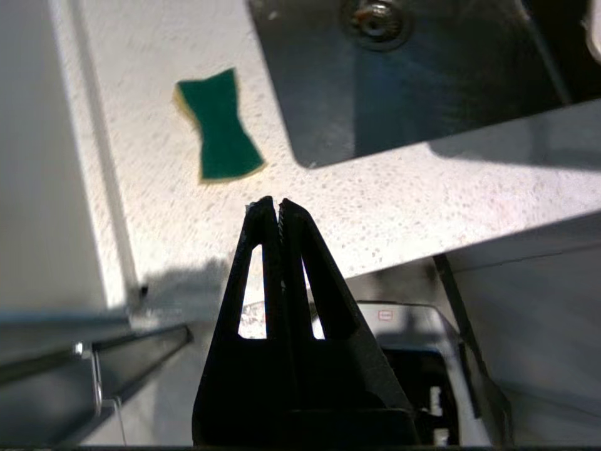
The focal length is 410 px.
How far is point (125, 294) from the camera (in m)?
0.30
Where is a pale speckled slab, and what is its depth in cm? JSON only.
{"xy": [409, 202], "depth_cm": 35.2}
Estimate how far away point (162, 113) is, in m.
0.37
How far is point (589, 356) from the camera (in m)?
0.72
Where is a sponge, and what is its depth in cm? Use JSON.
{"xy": [231, 160], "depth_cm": 35.1}
